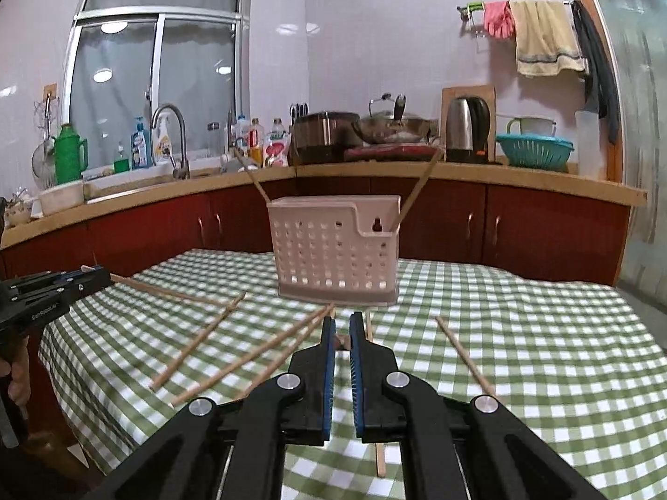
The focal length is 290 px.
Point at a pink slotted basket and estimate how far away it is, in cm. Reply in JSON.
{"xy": [330, 256], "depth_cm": 39.0}
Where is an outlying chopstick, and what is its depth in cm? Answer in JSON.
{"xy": [482, 382], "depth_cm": 23.0}
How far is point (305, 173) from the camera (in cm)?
104.3
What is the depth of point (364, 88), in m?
1.392
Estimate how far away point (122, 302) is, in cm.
41.3
